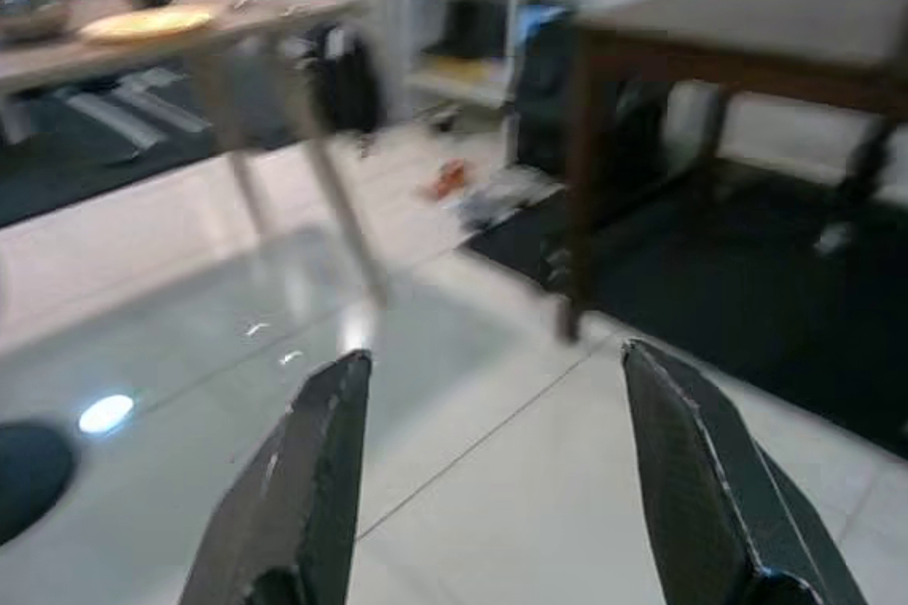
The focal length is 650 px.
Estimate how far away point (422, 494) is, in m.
1.045
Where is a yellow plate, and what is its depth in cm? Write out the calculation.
Position in the image: (171, 21)
Opposite edges: (80, 34), (217, 14)
Apparent size = √((217 - 80)² + (34 - 14)²) = 138 px
Real size ≈ 20.1 cm
Depth = focal length · real size / apparent size = 650 · 20.1 / 138 = 94.7 cm
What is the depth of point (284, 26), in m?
1.038
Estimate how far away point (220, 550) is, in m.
0.069
